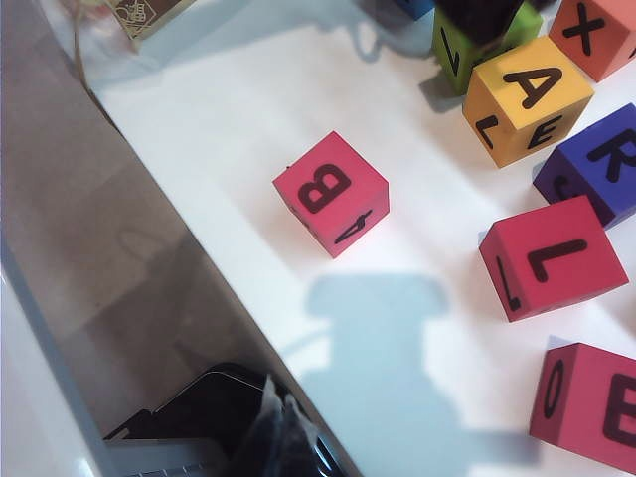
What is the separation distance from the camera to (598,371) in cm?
21.8

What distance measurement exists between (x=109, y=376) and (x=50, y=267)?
35.0 cm

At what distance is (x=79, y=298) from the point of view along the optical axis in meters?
1.166

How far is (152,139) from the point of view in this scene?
36.2 cm

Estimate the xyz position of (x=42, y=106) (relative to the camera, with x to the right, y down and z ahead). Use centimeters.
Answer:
(-85.8, -39.7, 138.2)

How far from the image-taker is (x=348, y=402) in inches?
10.98

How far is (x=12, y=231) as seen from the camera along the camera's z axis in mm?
1262

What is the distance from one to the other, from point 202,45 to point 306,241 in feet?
0.657

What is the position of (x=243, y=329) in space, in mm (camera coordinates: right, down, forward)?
(-190, 218, 1071)

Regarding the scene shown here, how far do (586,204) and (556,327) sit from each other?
0.256 feet

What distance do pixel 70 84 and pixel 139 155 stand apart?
4.170 ft

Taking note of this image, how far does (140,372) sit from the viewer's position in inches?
42.57

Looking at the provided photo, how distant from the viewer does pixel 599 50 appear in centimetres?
29.8

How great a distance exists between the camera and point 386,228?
30.9 centimetres

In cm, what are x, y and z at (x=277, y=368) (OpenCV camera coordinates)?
(-10.5, 29.8, 103.0)

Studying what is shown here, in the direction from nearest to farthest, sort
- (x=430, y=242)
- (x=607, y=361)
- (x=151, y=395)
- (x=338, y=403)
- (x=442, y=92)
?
1. (x=607, y=361)
2. (x=338, y=403)
3. (x=430, y=242)
4. (x=442, y=92)
5. (x=151, y=395)

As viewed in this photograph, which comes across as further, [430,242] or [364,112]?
[364,112]

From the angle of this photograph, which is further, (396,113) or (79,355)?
(79,355)

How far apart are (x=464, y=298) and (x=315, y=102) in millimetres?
182

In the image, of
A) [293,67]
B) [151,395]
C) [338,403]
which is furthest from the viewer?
[151,395]

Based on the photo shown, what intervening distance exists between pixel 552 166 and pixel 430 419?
0.167 meters

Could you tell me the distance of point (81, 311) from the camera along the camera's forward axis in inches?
45.45

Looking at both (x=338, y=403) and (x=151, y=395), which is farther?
(x=151, y=395)
